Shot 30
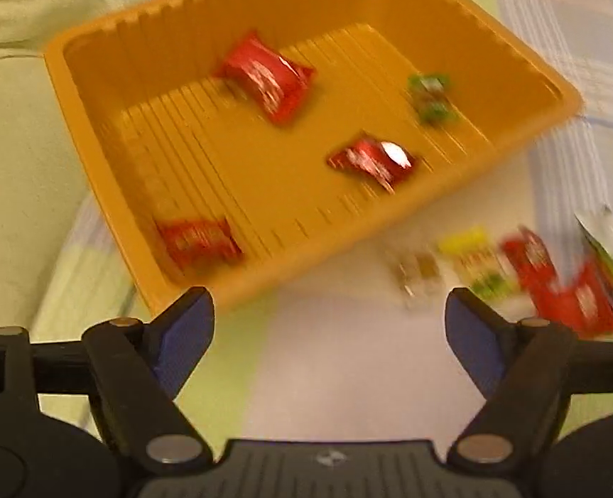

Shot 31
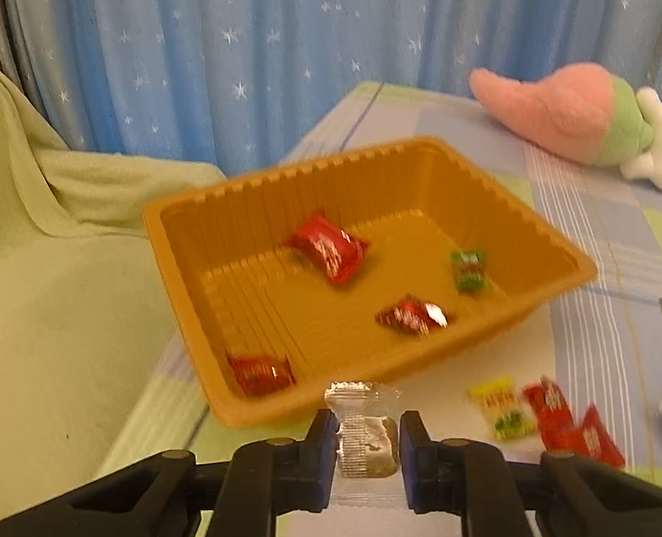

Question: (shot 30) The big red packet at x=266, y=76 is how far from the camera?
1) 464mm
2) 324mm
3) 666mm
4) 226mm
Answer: 2

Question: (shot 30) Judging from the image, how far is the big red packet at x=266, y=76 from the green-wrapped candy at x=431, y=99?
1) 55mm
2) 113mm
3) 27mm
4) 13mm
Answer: 2

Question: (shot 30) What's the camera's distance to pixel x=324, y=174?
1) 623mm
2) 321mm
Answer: 2

